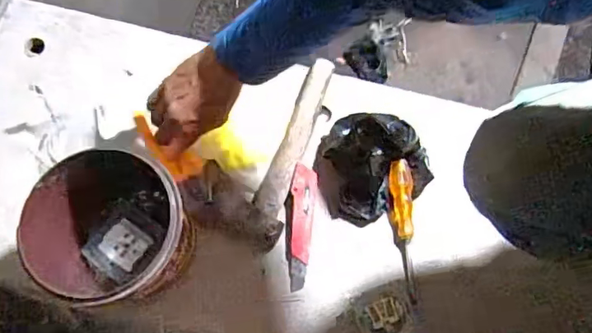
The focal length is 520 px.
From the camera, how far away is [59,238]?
1.873 feet

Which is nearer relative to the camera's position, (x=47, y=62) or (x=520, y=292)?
(x=520, y=292)

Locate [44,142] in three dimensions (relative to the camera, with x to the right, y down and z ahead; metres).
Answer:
(-0.349, -0.034, 0.746)

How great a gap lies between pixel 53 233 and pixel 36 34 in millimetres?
387

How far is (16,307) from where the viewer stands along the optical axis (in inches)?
29.92

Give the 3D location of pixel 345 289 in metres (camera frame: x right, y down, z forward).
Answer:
(0.066, 0.163, 0.692)

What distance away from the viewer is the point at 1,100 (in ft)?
2.550

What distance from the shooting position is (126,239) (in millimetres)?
678

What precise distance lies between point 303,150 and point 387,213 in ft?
0.484

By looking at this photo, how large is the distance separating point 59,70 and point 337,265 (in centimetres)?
49.9

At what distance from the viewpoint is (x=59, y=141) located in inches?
29.06

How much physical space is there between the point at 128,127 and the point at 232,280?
252 mm

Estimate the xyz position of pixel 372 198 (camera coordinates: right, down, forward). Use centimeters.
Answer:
(10.5, 4.4, 70.9)

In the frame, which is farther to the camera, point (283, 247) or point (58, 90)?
point (58, 90)

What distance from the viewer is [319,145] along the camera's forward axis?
738 mm

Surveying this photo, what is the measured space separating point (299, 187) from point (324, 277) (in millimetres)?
124

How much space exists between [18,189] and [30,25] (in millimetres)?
257

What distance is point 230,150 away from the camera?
2.350 feet

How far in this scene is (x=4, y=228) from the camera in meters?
0.724

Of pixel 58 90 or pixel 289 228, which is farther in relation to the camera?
pixel 58 90

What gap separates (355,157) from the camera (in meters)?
0.695
